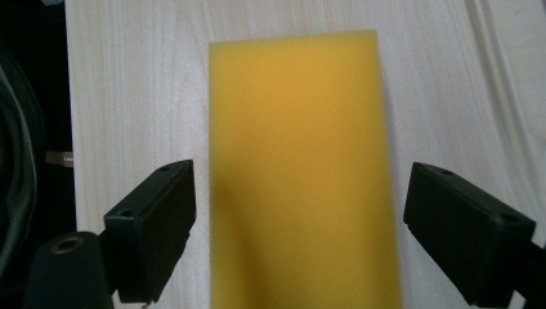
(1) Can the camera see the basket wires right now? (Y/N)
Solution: N
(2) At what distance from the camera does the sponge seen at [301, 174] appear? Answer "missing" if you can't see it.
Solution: 105mm
